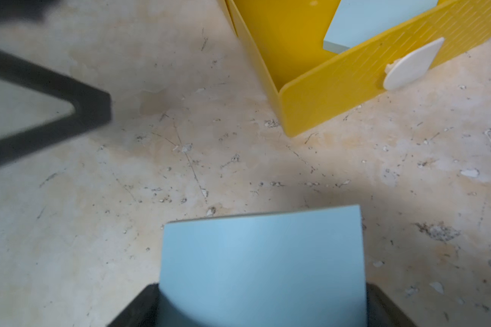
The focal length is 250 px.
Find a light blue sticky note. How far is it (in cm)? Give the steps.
Position in the image: (261, 314)
Edge pixels: (161, 295), (365, 295)
Span in pixels = 365 − 161 = 204 px
True span ≈ 6.1 cm
Depth = focal length × true span ÷ span in pixels = 250 × 6.1 ÷ 204 = 7.5 cm
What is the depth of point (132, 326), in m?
0.075
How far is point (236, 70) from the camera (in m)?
0.239
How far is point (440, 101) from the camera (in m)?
0.195
